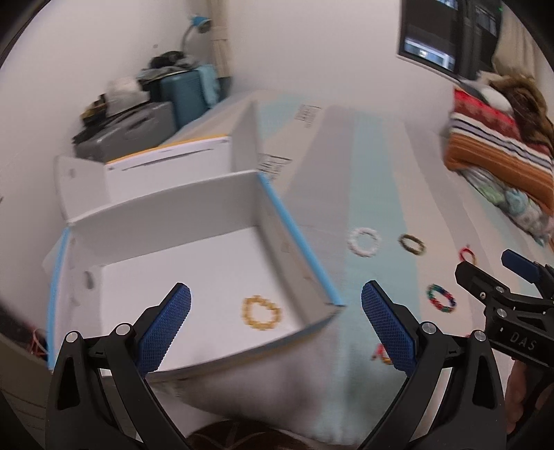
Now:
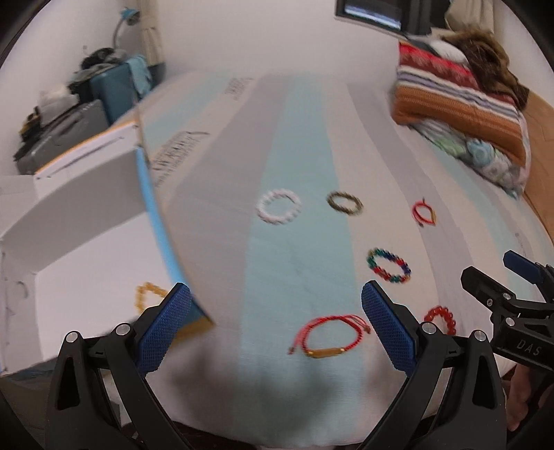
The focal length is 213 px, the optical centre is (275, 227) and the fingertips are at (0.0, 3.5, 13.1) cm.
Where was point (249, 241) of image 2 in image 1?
[345, 269]
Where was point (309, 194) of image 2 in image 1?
[386, 234]
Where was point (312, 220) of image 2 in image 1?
[389, 256]
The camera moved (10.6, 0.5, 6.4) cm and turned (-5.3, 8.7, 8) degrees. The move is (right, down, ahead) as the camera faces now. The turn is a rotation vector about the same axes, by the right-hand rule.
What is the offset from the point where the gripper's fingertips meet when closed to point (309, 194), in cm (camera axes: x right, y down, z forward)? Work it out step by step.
In image 1: (386, 234)
Lens distortion: too large to triangulate
Depth: about 36.9 cm
Right of the camera: about 5.9 cm
Down from the camera: about -5.9 cm
Offset = (right, down, depth) - fingertips = (5.9, -5.9, 36.9) - (0.0, 3.5, 13.1) = (5.9, -9.4, 23.8) cm
Between the fingers? no
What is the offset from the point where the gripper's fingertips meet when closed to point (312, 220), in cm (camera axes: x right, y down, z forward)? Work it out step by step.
In image 1: (389, 256)
Lens distortion: too large to triangulate
Depth: about 32.8 cm
Right of the camera = (x - centre x) * depth / focal length = (312 - 275) * 32.8 / 213 = 5.7 cm
Down from the camera = (y - centre y) * depth / focal length = (220 - 227) * 32.8 / 213 = -1.1 cm
Offset = (right, down, depth) - fingertips = (5.7, -1.1, 32.8) - (0.0, 3.5, 13.1) = (5.7, -4.6, 19.7) cm
Between the fingers? no
